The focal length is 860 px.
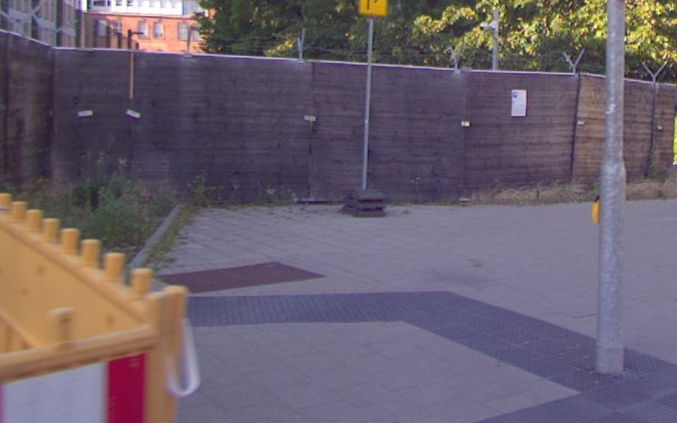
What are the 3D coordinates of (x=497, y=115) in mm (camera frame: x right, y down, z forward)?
(2632, -1525, 13960)

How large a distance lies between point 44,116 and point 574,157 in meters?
8.46

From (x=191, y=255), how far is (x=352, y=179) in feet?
16.2

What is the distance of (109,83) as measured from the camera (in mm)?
12306

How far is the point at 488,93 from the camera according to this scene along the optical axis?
13.9m

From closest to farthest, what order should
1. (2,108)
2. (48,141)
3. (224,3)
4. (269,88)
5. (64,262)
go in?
(64,262) < (2,108) < (48,141) < (269,88) < (224,3)

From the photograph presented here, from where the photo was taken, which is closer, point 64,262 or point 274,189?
point 64,262

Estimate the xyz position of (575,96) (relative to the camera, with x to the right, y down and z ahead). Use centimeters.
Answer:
(415, -193, 1456)

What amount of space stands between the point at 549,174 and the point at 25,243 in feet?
30.6

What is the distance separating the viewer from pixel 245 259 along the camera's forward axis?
27.9ft

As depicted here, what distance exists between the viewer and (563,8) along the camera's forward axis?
17465mm

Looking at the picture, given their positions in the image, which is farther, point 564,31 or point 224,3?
point 224,3

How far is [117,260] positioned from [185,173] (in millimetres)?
4766

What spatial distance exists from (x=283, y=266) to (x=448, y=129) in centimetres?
615

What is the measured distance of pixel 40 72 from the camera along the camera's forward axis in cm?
1103

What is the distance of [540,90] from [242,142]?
5207mm

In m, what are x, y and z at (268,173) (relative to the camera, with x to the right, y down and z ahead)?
(-0.99, -0.55, 13.02)

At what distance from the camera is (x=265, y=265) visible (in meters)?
8.30

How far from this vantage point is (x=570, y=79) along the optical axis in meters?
14.5

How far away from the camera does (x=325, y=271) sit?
311 inches

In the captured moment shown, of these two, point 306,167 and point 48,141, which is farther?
point 306,167

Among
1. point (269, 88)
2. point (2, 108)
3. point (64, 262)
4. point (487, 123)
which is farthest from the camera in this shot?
point (487, 123)

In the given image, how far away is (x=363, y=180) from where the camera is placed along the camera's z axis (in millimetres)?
13017
